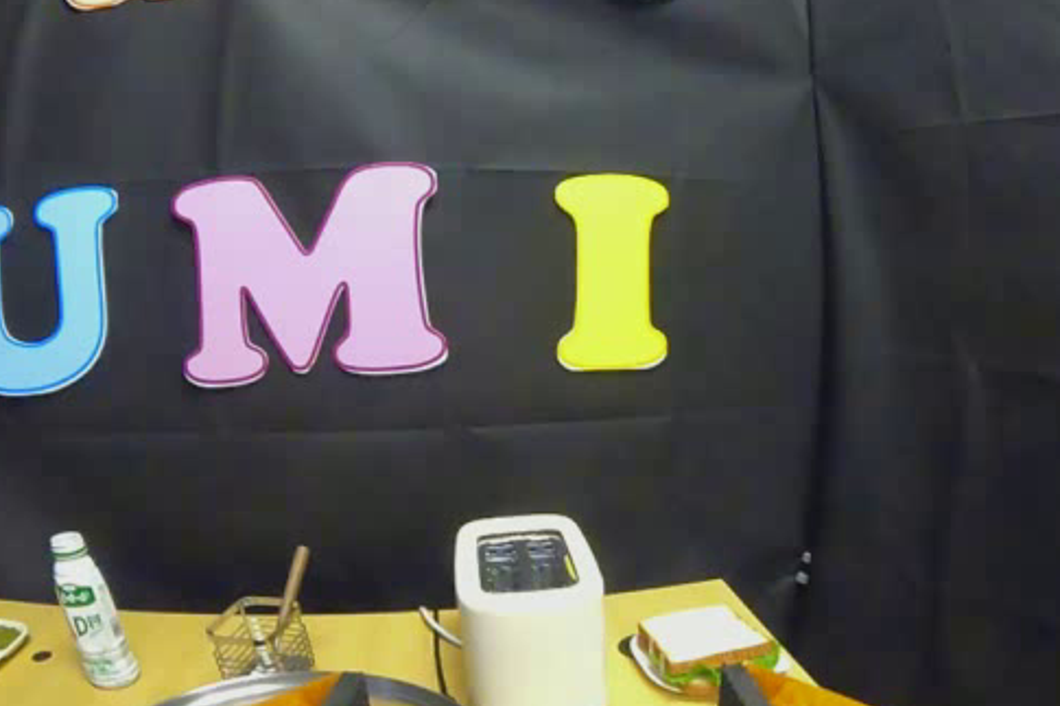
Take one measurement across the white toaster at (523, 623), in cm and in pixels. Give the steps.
Physical size ≈ 12.3 cm
Endpoints: (458, 629), (607, 617)
Size in pixels = √((607 − 458)² + (629 − 617)²) = 149 px
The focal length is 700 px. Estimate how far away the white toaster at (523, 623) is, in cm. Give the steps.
Distance from the camera = focal length × physical size ÷ size in pixels = 700 × 12.3 ÷ 149 = 57.8 cm
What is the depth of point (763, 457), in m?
1.073
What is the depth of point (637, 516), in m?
1.044
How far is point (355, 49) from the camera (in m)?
0.897
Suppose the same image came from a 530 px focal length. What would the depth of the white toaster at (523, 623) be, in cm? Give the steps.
Distance from the camera = focal length × physical size ÷ size in pixels = 530 × 12.3 ÷ 149 = 43.8 cm
